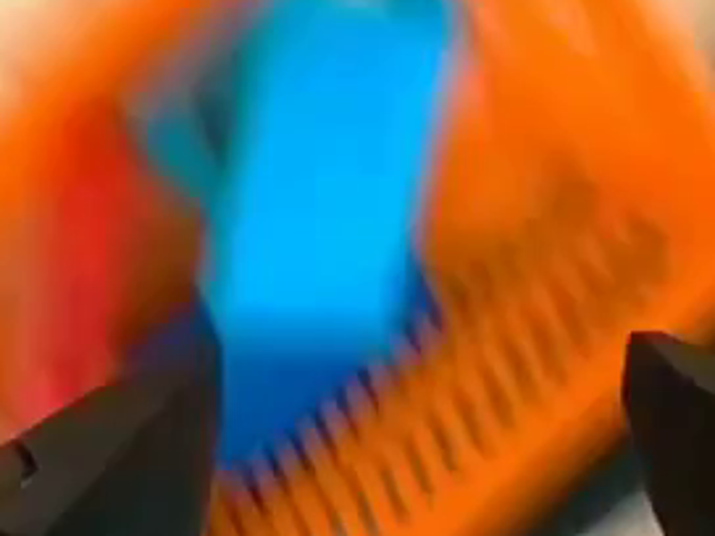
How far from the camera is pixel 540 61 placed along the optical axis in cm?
17.5

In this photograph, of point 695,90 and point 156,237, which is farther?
point 156,237

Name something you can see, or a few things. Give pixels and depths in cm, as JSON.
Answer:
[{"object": "orange tray", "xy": [621, 151], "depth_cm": 17.2}]

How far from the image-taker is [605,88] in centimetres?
16.6

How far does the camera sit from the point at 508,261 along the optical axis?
0.624 ft

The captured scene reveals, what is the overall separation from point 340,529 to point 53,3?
115 mm

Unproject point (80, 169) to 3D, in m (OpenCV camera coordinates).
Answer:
(-0.053, -0.019, 0.161)

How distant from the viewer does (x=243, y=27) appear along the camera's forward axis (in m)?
0.157

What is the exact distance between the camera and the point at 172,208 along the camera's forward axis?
17.0cm

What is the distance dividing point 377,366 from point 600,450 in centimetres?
4.7

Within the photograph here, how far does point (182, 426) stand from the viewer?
0.089 metres

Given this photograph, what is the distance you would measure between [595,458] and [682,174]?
58mm

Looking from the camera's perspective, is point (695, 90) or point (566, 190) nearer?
point (695, 90)

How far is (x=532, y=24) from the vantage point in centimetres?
16.8

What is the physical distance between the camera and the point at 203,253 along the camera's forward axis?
0.574 feet

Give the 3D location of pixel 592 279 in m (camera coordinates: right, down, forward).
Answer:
(0.048, 0.002, 0.173)

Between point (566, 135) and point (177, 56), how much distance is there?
85 millimetres

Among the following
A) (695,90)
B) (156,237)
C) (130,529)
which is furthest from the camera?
(156,237)
